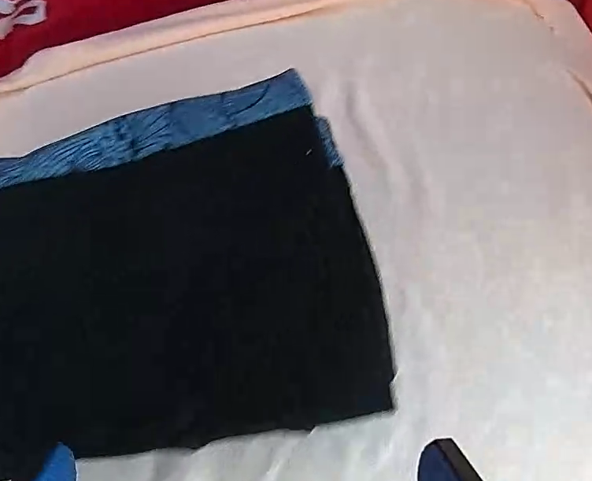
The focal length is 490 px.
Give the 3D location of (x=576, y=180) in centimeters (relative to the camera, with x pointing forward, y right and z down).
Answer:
(32.0, 20.9, -5.1)

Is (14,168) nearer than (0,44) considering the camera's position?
Yes

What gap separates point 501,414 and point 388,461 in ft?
0.255

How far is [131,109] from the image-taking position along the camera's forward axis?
0.361m

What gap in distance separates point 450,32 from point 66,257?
0.340 metres

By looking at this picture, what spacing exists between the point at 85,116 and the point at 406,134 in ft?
0.818

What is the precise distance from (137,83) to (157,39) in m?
0.043

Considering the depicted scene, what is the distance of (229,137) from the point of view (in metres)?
0.264

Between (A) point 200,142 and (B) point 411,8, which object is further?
(B) point 411,8

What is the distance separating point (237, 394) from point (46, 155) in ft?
0.610

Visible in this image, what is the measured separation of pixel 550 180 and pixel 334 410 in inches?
9.34

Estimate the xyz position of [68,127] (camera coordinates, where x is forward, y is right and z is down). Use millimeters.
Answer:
(362, -182, -97)

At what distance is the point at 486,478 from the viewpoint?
262 millimetres

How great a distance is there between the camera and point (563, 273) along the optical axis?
297mm

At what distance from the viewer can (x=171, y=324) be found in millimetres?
233

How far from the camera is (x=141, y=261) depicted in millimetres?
246

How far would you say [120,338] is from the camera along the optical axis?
0.759ft

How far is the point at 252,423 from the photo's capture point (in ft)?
0.692

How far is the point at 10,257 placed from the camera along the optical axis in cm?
24.6

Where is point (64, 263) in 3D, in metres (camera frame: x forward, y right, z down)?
(0.245, -0.125, 0.010)
